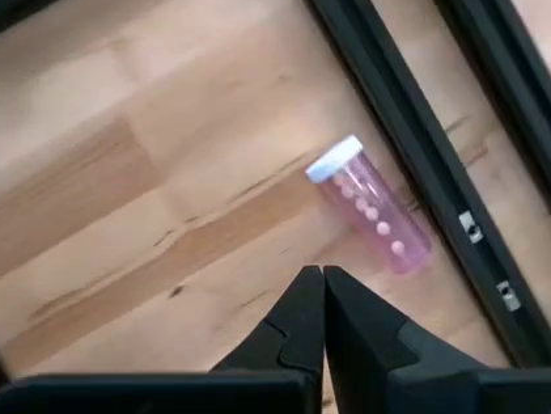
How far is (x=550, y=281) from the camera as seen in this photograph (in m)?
0.206

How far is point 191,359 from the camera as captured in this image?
0.207 m

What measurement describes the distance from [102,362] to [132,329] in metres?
0.022

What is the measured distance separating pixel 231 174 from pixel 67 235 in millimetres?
83

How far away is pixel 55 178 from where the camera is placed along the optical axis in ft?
0.661

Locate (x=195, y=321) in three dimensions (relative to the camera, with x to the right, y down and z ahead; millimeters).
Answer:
(-39, 56, 206)

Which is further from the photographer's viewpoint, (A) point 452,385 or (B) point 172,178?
(B) point 172,178

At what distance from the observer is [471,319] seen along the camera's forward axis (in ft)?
0.678

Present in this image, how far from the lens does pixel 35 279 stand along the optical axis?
203 millimetres

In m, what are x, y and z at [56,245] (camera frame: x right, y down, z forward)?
(-0.104, 0.018, 0.203)

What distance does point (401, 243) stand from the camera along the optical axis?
20.5 cm

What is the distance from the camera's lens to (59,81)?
0.658 ft

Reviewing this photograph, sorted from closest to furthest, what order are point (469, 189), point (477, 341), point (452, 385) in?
point (452, 385)
point (469, 189)
point (477, 341)

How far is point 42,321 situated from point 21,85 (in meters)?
0.112

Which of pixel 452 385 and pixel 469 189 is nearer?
pixel 452 385

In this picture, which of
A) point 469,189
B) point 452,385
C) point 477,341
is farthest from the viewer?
point 477,341

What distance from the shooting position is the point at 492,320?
0.678 feet

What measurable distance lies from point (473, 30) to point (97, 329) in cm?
22.3

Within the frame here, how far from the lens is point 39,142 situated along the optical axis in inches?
7.91

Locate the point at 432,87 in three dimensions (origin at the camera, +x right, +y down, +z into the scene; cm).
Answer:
(7.6, -5.8, 20.3)

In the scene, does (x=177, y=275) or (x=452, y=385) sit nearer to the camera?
(x=452, y=385)

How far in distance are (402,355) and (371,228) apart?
0.147 m

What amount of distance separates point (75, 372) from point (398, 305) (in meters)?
0.160
